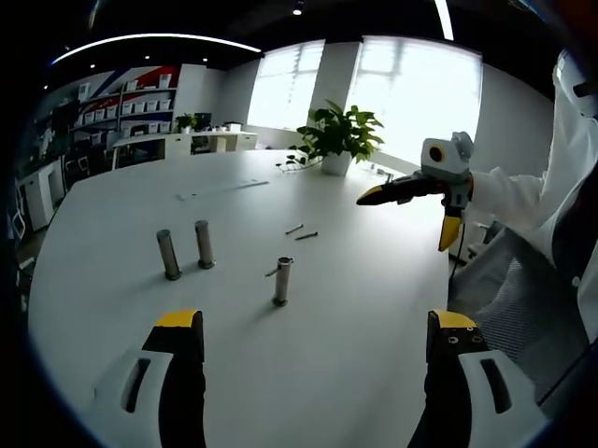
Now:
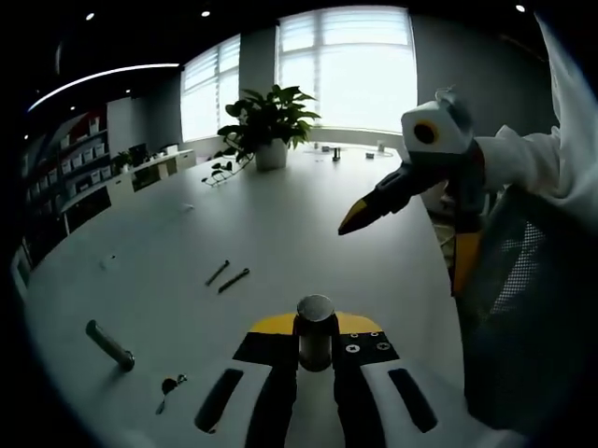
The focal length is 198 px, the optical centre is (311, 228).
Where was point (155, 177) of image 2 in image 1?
[212, 148]
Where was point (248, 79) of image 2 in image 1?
[324, 85]
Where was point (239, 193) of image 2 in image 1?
[304, 184]
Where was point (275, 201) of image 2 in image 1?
[336, 199]
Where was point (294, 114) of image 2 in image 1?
[364, 135]
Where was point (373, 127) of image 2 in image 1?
hidden
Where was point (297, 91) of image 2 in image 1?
[372, 116]
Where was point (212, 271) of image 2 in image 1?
[289, 227]
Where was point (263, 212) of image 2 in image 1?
[327, 203]
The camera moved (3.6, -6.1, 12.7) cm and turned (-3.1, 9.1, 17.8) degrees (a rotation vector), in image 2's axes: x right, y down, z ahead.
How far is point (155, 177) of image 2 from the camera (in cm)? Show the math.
Same point in image 1: (212, 148)
Lens distortion: too large to triangulate
Depth by eye ~ 278.0 cm
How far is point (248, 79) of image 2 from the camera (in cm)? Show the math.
Same point in image 1: (324, 85)
Lens distortion: too large to triangulate
Depth by eye ~ 215.4 cm
